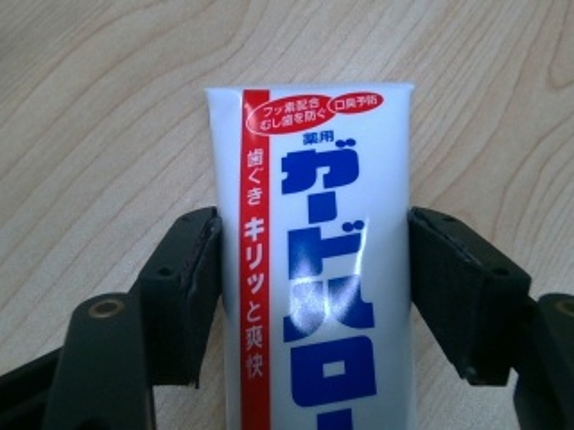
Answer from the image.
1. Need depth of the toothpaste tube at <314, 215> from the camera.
9.5 cm
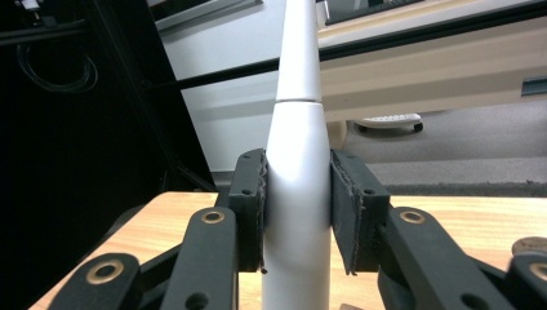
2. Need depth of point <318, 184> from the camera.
9.5 cm
